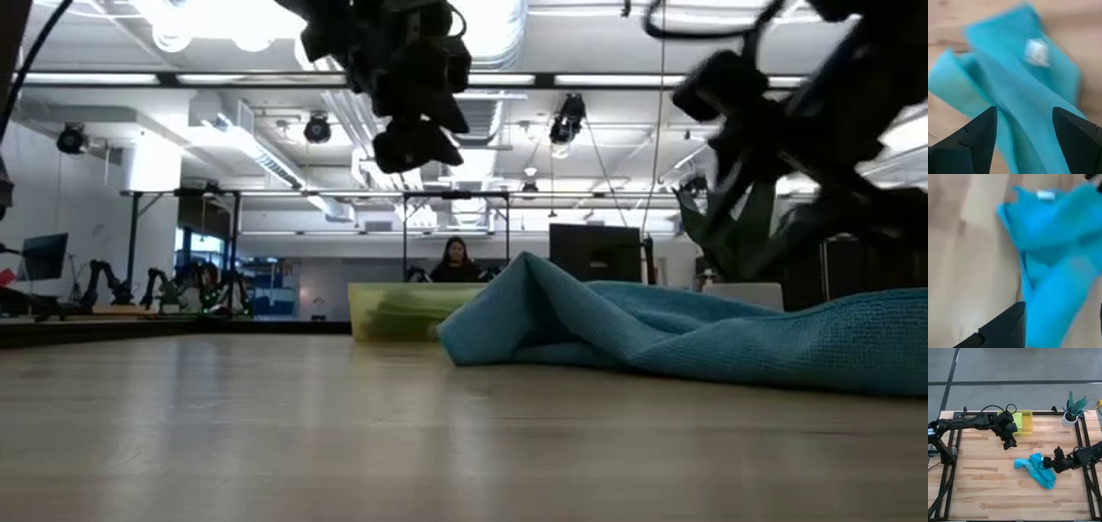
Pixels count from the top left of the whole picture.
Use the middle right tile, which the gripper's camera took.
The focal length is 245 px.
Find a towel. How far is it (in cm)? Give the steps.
Pixel: (1070, 251)
Endpoints: (997, 208), (1092, 283)
Size in the image = sqrt((1092 - 997)^2 + (283 - 208)^2) = 121 px
True size ≈ 14.7 cm
Distance = focal length * true size / size in the image = 245 * 14.7 / 121 = 29.8 cm
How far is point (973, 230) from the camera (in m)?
0.29
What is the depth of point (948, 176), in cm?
28.8
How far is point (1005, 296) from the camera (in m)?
0.29
